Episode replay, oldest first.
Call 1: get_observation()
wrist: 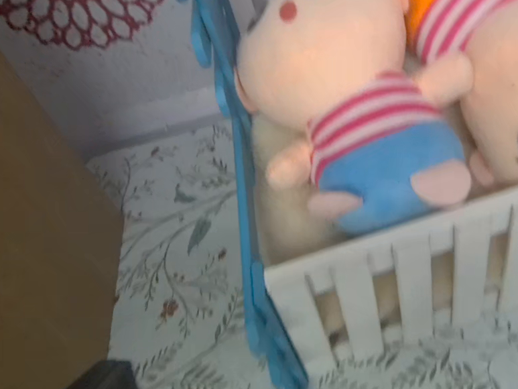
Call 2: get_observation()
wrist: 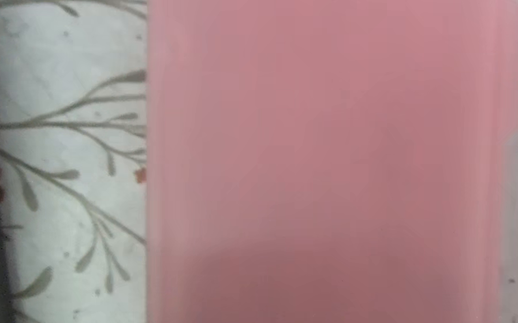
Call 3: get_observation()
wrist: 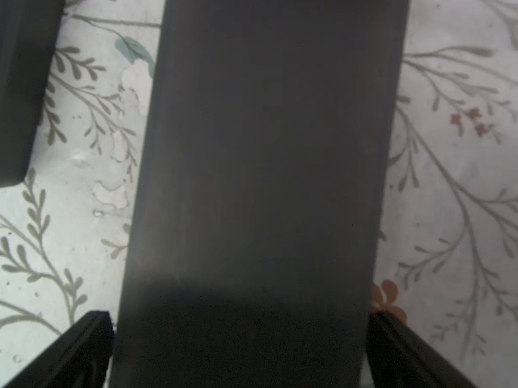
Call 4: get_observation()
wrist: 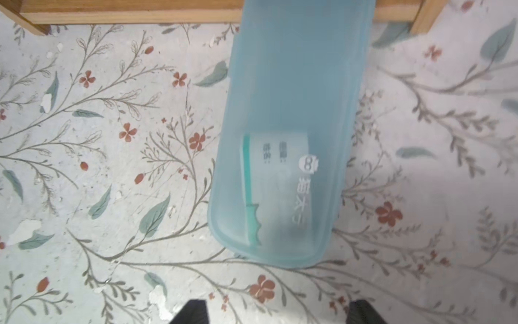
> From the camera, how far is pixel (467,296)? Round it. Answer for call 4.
13 cm
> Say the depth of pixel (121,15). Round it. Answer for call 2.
11 cm
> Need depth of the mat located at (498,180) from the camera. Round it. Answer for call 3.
10 cm
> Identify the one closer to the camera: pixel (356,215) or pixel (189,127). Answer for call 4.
pixel (356,215)
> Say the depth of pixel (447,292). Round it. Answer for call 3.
11 cm
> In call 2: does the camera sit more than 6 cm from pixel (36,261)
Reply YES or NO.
YES
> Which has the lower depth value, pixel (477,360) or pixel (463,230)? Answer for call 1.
pixel (463,230)
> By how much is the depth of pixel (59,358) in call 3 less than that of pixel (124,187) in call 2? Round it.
4 cm
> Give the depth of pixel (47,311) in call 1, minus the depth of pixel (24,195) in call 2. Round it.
19 cm
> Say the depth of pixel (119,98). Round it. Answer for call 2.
11 cm
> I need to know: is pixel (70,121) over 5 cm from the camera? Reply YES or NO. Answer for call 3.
YES
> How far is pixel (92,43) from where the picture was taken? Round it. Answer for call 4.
23 cm
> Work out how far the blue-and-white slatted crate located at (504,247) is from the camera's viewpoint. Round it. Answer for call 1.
24 cm
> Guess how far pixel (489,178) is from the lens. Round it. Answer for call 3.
10 cm
